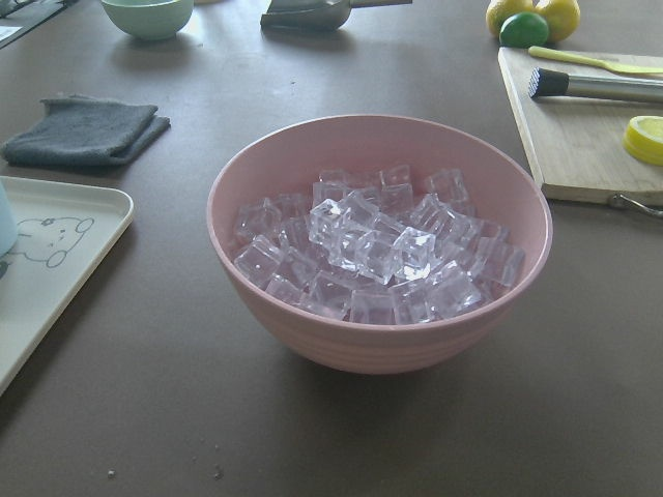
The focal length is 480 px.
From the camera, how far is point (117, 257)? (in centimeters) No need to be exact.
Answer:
Maybe 35 centimeters.
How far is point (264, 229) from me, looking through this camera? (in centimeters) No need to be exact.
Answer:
Maybe 29 centimeters.
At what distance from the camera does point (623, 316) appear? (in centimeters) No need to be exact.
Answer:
It's 33 centimeters away.
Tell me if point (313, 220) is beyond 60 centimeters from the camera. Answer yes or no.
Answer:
No
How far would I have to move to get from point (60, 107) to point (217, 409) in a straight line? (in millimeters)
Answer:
Approximately 379 millimeters.
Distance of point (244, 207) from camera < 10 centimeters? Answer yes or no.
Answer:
No
